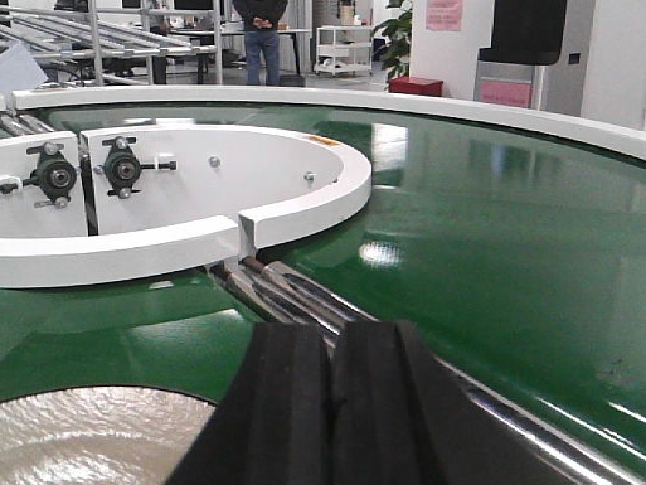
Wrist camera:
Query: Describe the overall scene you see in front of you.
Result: You are looking at a conveyor with a glossy green belt that curves between white rims, with metal rollers running across it. Dark gripper jaws are at the bottom of the view, near a beige round object. In the background there is an indoor workspace with a standing person, a plant, a white cart and metal racks.
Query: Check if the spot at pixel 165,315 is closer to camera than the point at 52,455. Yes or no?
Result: No.
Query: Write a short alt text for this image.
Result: A robot gripper's view of a curved green conveyor with white edges in an indoor workspace.
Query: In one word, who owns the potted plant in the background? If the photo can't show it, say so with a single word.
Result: Unknown
